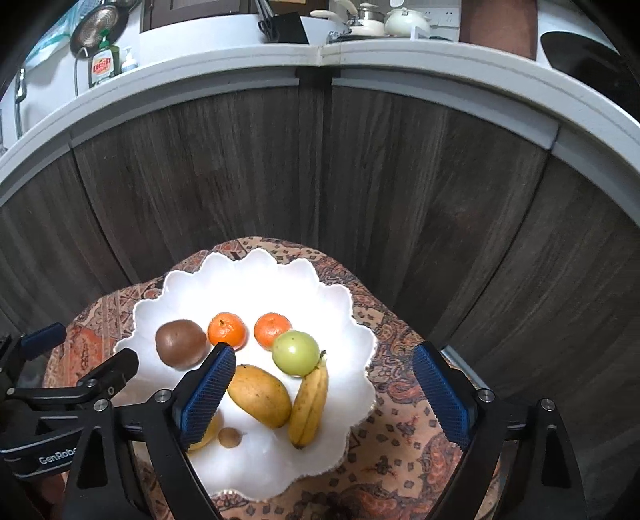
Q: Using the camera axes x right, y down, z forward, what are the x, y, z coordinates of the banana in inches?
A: (-0.5, 4.7, 8.4)
